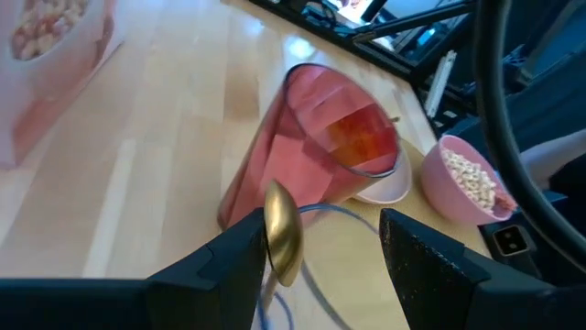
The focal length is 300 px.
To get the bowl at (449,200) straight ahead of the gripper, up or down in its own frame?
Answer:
For pointing at the bowl at (449,200), the required vertical shift in the tool frame is down.
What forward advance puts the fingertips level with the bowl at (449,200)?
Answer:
12.2 inches.
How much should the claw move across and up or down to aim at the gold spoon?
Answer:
0.5 inches left and 0.2 inches down, then it's aligned.
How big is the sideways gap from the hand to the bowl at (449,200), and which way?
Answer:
For the bowl at (449,200): 8.7 inches right.
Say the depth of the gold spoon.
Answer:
4.0 inches.
